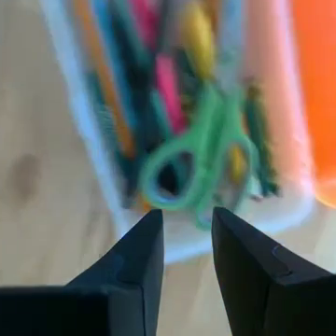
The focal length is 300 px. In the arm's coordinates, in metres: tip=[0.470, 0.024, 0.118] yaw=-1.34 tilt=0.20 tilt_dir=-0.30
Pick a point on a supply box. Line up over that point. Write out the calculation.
Supply box: pixel (97, 168)
Spot straight below the gripper: (157, 168)
Error right in the image ≈ -0.042 m
Error up in the image ≈ -0.001 m
Image right, in the arm's axes = (cos(yaw), sin(yaw)) = (cos(-1.34), sin(-1.34)) = (0.229, -0.973)
Image up, in the arm's axes = (-sin(yaw), cos(yaw)) = (0.973, 0.229)
Move = error right × image right + error up × image up = -0.042 × (0.229, -0.973) + (-0.001) × (0.973, 0.229) = (-0.011, 0.041) m
Target = tip + move = (0.470, 0.024) + (-0.011, 0.041) = (0.459, 0.065) m
Length of the move = √((-0.011)² + 0.041²) = 0.042 m
Lined up before the move (within 0.02 m)? 0.042 ≥ 0.02, so no
